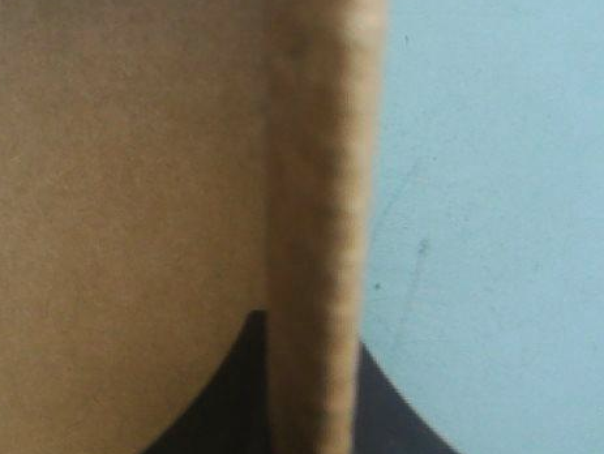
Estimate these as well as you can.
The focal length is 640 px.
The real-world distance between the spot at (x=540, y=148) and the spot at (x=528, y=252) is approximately 0.069 m.
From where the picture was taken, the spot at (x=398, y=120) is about 0.425 m away.
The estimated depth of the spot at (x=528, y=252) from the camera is 0.403 m.
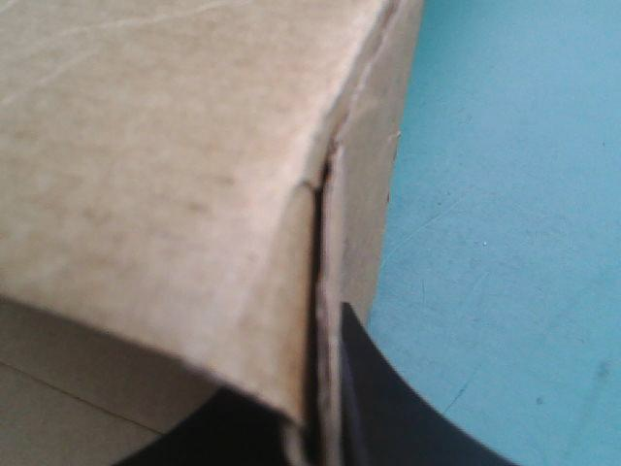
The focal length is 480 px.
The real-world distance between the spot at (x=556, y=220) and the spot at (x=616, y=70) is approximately 0.139 m.
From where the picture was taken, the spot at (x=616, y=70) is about 0.343 m away.
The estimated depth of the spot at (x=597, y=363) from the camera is 0.249 m.
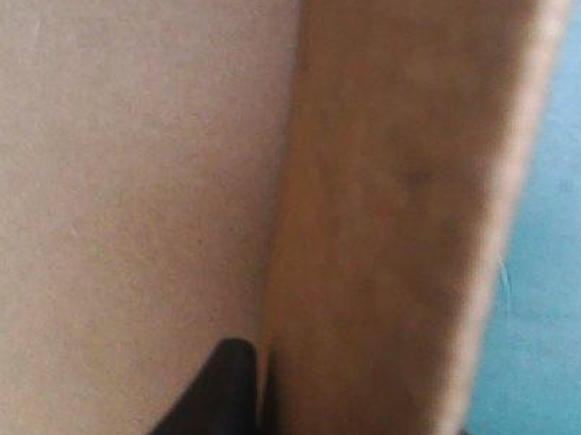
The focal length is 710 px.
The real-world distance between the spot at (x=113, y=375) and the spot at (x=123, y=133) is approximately 0.058 m.
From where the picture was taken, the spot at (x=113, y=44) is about 0.153 m away.
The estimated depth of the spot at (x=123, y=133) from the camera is 0.158 m.
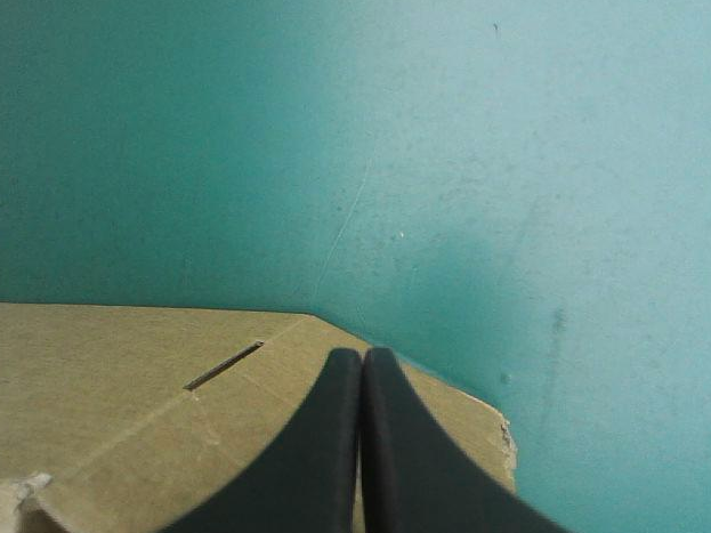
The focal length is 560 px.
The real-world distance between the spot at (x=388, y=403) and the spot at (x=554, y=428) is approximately 0.206 m.
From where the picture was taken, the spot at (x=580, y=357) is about 0.271 m away.
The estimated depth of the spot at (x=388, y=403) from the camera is 0.095 m.
